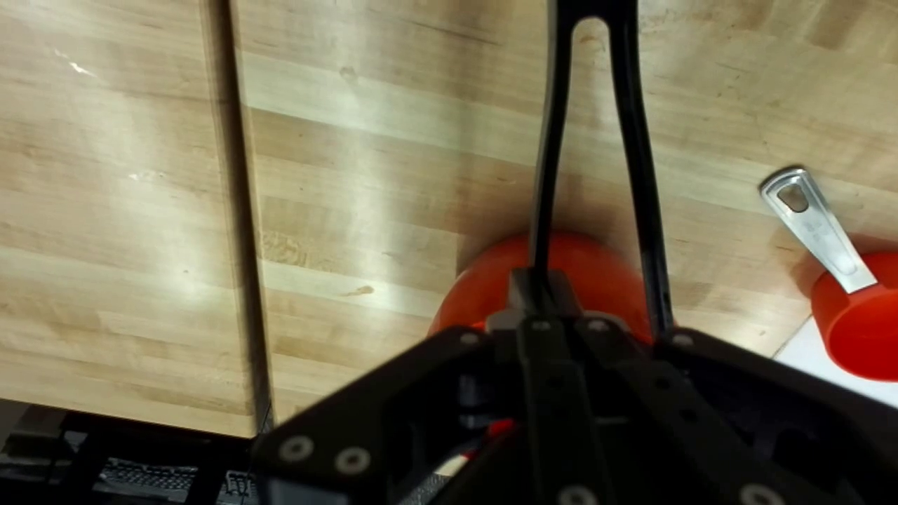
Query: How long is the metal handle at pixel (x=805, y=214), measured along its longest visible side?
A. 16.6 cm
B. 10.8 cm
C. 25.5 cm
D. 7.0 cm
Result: D. 7.0 cm
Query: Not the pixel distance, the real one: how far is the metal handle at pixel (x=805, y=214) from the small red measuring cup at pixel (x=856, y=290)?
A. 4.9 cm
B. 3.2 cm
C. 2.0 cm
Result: A. 4.9 cm
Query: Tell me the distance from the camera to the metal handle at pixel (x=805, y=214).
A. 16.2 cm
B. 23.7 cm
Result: B. 23.7 cm
